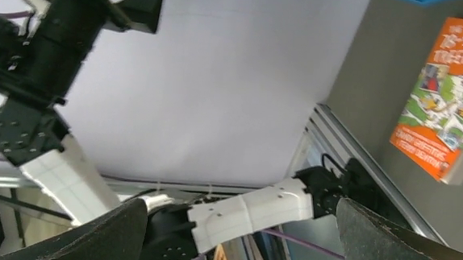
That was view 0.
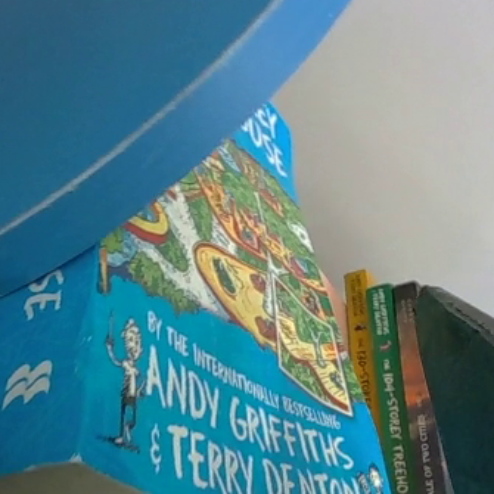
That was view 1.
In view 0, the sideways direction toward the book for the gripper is right.
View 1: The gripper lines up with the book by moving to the left.
